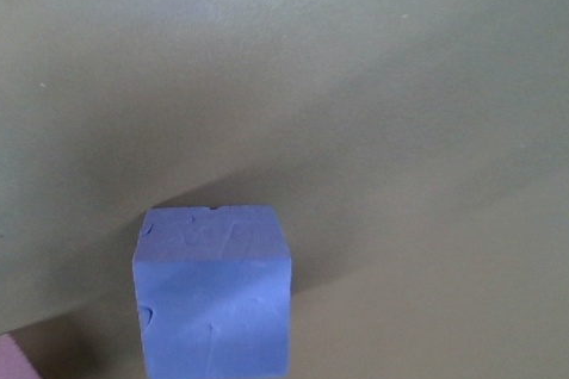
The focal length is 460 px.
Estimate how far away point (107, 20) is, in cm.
19.4
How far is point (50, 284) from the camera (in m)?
0.241
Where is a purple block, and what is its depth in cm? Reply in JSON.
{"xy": [211, 266], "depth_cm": 17.9}
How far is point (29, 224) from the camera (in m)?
0.227
